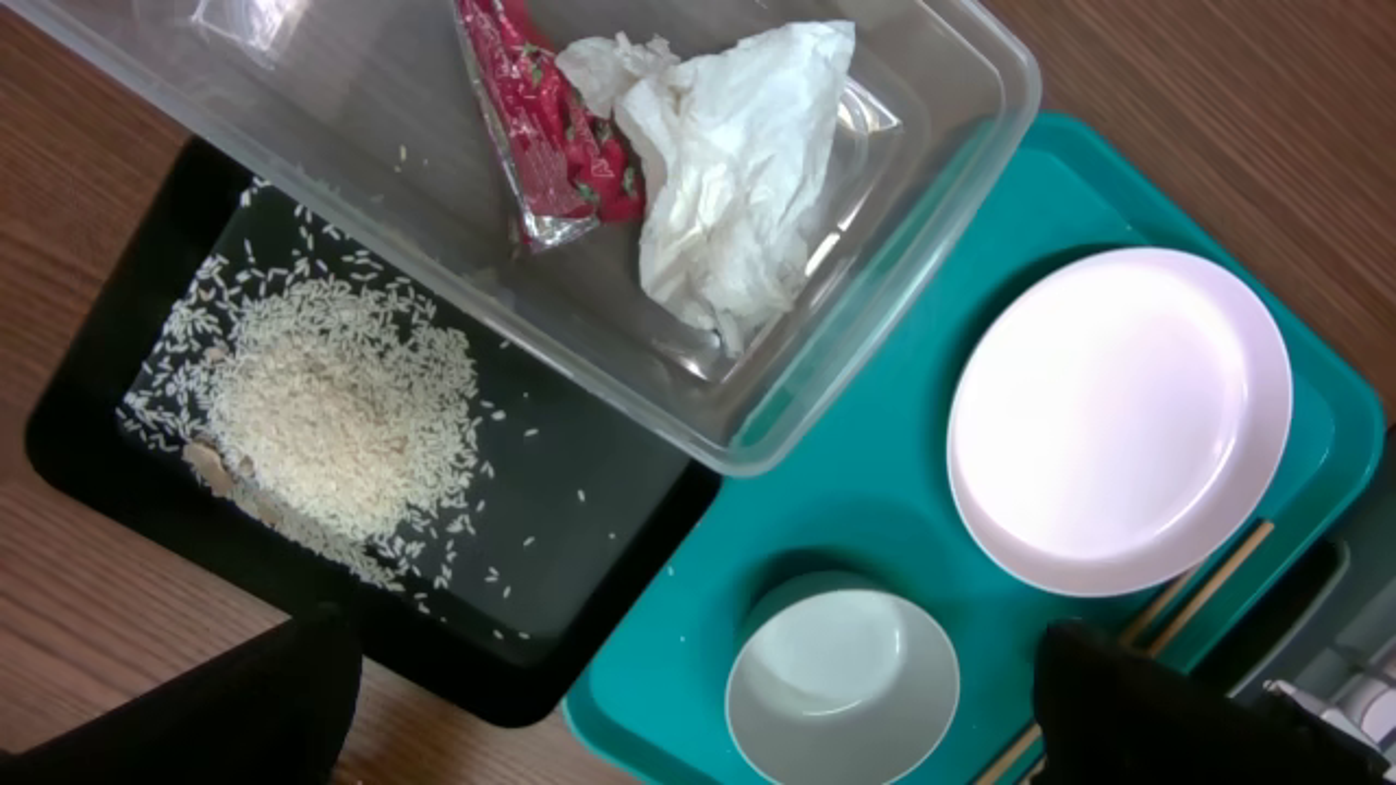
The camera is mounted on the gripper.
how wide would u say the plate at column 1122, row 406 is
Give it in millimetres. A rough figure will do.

184

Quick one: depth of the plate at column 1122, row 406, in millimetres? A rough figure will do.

383

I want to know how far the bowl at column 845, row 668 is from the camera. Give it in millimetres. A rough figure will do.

406

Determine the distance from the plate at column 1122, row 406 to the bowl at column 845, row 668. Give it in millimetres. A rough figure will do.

211

